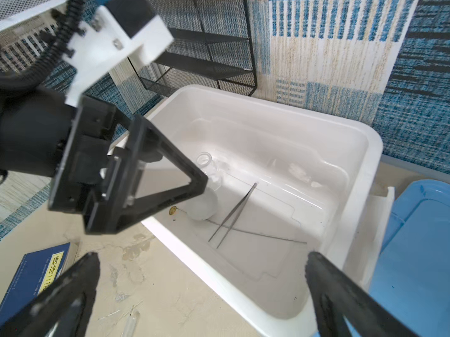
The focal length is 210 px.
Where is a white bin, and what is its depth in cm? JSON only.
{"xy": [310, 154], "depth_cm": 31.2}
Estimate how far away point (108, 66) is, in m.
0.15
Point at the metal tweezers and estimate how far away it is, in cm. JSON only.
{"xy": [241, 204], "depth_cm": 41.1}
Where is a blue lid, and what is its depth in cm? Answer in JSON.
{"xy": [444, 255], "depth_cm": 28.6}
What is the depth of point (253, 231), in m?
0.37
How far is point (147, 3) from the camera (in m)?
0.15
